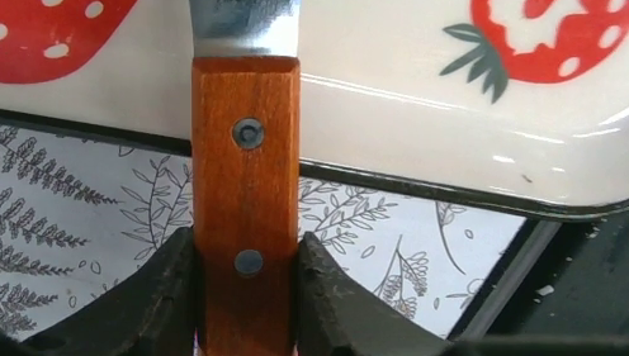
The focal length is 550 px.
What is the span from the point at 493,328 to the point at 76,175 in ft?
0.521

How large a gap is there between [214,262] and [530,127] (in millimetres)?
101

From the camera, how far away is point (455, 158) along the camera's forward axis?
16.4 centimetres

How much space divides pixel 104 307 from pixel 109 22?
0.246 feet

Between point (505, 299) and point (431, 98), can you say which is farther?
point (505, 299)

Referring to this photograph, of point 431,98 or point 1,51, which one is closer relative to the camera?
point 1,51

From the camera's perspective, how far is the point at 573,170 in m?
0.170

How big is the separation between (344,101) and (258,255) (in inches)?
2.05

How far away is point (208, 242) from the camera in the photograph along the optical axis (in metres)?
0.119

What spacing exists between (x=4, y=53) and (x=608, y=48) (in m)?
0.158

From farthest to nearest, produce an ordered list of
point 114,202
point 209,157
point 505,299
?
1. point 505,299
2. point 114,202
3. point 209,157

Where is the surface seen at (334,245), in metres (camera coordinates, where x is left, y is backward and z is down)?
(-0.006, -0.179, 0.022)

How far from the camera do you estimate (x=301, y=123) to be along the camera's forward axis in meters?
0.150

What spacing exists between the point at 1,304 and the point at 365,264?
0.122 m

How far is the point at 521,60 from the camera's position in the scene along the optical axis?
15.4 centimetres

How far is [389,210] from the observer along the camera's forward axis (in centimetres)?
17.6

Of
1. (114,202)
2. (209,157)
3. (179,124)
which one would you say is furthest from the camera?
(114,202)

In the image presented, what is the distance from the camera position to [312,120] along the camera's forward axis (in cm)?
15.1

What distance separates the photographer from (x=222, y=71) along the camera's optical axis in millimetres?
111

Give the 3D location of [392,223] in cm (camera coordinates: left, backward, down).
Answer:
(-2.4, -17.9, 1.5)

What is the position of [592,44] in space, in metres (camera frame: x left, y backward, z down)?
(-0.075, -0.155, -0.036)

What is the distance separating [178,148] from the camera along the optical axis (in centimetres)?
13.8

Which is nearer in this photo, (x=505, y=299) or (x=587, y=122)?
(x=587, y=122)
